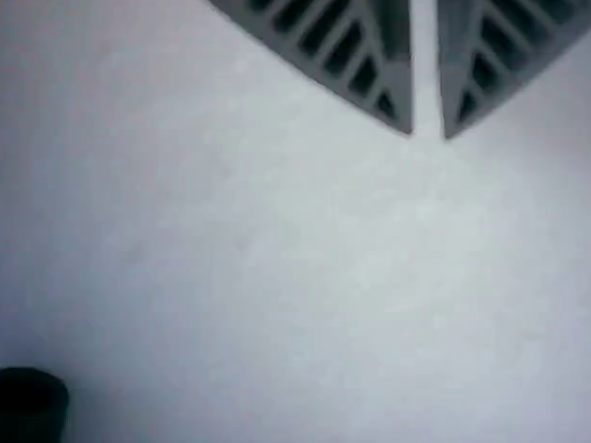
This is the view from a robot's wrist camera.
measured distance the point at 27,338 to the point at 31,347 (millimetres) = 4
estimated 3D distance, the point at 87,369 to the point at 26,361 (millimetres) = 25
sensor-to-point at 27,338 distance (millimetres) = 174
the point at 31,347 distance from viewpoint (millimetres) = 173
the point at 44,368 to the point at 86,399 straight line (millimetres) = 22
